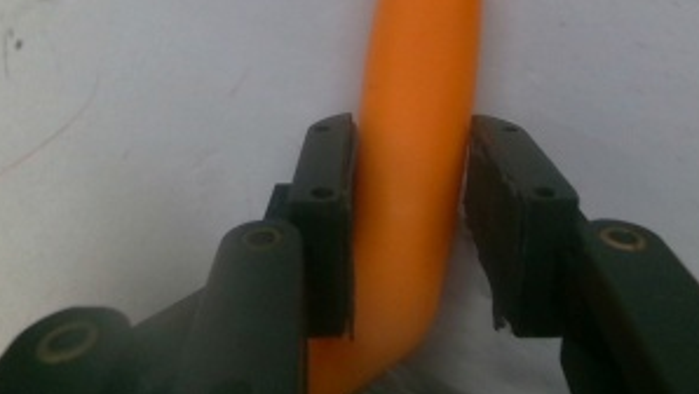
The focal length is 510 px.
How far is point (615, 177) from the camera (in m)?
0.12
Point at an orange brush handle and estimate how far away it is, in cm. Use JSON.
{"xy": [421, 64], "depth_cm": 9.3}
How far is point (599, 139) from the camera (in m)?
0.12
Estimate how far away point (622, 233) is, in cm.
6.9
